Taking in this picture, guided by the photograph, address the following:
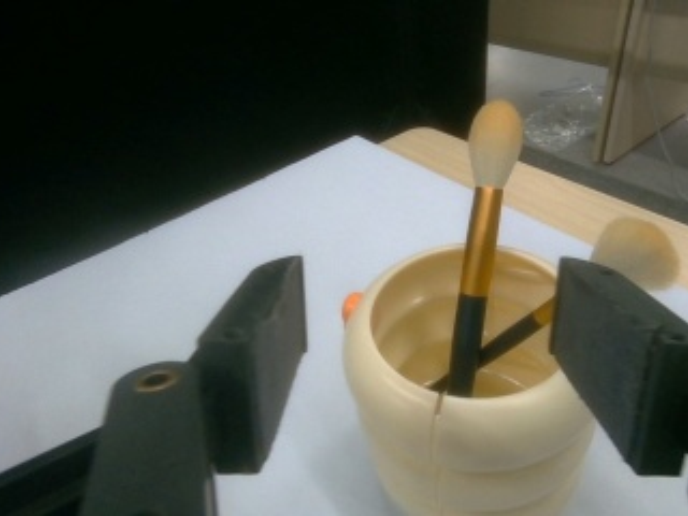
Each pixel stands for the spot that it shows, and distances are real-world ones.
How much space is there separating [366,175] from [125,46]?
0.450m

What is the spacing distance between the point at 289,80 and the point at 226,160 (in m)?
0.189

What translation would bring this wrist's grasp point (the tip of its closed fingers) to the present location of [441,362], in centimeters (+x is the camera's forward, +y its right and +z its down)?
(12.6, 3.1, 4.7)

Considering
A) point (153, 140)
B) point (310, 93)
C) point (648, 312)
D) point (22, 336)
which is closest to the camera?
point (648, 312)

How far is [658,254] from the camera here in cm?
14.1

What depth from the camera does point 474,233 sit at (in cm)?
19.0

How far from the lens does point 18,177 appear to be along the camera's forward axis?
0.659 meters

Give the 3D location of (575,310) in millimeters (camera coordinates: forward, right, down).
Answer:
(92, 48, 11)

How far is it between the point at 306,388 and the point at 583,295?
0.727 feet

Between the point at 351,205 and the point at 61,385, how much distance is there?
25.9cm

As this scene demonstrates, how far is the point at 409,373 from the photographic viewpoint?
0.235 m

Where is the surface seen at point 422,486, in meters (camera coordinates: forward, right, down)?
(0.178, 0.031, 0.089)

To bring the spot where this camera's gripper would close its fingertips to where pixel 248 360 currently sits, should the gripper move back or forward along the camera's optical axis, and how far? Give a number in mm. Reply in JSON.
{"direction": "back", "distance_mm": 41}

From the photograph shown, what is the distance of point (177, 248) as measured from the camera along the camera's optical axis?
42.5 cm

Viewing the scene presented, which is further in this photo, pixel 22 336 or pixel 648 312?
pixel 22 336

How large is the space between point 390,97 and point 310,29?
264mm

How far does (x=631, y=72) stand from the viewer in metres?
1.372

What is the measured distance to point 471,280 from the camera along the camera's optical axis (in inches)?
7.56

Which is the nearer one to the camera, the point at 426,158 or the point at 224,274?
the point at 224,274

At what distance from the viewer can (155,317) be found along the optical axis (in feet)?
1.184

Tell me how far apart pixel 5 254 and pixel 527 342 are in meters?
0.722

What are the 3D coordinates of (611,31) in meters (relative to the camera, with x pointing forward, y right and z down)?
(1.363, 0.825, -0.701)

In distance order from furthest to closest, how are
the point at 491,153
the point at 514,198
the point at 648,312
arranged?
1. the point at 514,198
2. the point at 491,153
3. the point at 648,312

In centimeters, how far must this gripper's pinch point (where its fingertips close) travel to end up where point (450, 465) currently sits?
8.0

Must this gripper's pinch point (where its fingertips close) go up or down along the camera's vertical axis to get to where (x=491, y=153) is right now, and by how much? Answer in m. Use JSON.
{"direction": "up", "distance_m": 0.049}

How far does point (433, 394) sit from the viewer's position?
0.499ft

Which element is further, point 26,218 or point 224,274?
point 26,218
